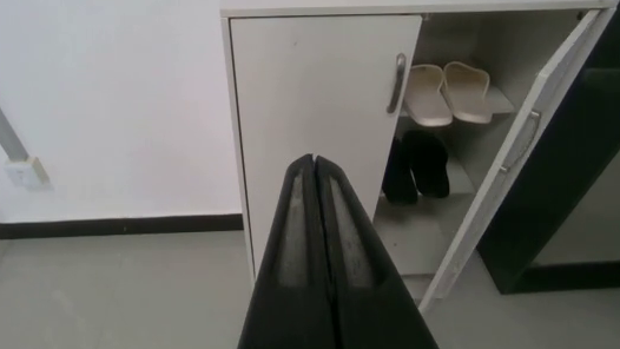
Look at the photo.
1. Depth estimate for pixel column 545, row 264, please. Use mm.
Roughly 953 mm from the viewpoint.
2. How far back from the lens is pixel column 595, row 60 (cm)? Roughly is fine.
70 cm or so.
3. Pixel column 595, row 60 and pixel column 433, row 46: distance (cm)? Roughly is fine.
About 27 cm.
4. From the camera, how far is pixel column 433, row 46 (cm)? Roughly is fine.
Pixel column 433, row 46 sits about 79 cm away.
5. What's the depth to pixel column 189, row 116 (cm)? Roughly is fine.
Looks like 81 cm.
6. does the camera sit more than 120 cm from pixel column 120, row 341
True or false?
false
